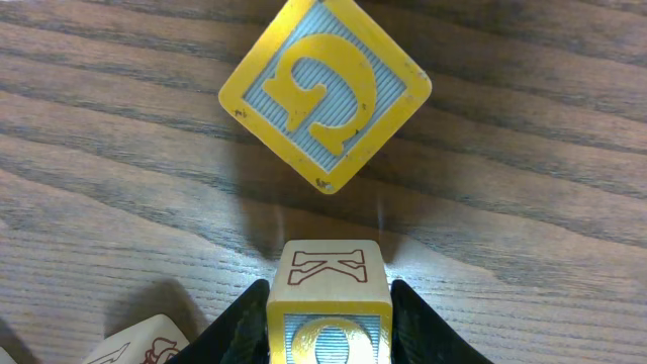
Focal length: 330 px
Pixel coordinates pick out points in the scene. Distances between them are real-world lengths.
<question>Estimate the distance that separates point x=588, y=162 and point x=387, y=339. Tell me briefly.</question>
<answer>Straight-line distance, point x=588, y=162 to point x=387, y=339: 7.6cm.</answer>
<question>what is distance of point x=541, y=69 to the camera
Tell me briefly.</question>
<answer>The picture puts point x=541, y=69 at a depth of 8.6cm.</answer>
<question>distance camera point x=33, y=113
Tell me briefly.</question>
<answer>The camera sees point x=33, y=113 at a depth of 9.5cm.</answer>
<question>More than 20cm between the camera and point x=105, y=14?</question>
<answer>no</answer>
<question>How far is it from point x=105, y=14 over to point x=609, y=298? Tell me briefly.</question>
<answer>From point x=105, y=14 to point x=609, y=298 it is 17.4cm.</answer>
